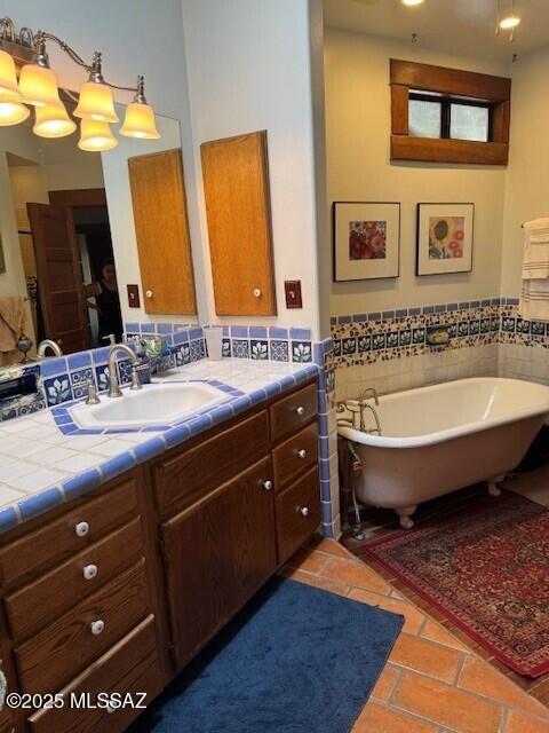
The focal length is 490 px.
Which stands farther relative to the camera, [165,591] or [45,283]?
[45,283]

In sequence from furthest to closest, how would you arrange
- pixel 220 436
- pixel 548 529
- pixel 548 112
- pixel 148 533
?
pixel 548 112, pixel 548 529, pixel 220 436, pixel 148 533

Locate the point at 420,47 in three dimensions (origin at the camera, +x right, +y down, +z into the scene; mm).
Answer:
(876, -1914, 2934)

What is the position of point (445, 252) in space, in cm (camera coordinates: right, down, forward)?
(114, -76, 326)

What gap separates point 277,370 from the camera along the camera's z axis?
6.97 feet

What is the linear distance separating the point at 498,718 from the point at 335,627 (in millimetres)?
583

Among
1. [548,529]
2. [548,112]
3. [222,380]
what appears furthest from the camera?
[548,112]

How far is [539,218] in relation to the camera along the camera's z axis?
325 centimetres

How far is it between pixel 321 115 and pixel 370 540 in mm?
2012

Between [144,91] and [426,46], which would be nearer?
[144,91]

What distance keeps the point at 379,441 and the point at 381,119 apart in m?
1.89

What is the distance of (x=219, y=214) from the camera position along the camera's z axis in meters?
2.31

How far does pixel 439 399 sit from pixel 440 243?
1032mm

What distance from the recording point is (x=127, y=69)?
79.0 inches

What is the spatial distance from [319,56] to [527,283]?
199cm

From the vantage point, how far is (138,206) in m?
2.17

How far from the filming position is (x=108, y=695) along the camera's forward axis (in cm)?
127

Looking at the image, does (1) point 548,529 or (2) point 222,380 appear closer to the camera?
(2) point 222,380

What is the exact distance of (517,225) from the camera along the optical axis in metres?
3.40

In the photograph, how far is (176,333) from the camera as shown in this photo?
2.32 meters

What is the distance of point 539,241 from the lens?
3025 millimetres

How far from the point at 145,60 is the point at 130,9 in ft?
0.59

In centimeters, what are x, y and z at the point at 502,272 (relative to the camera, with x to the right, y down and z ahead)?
(165, -68, 354)
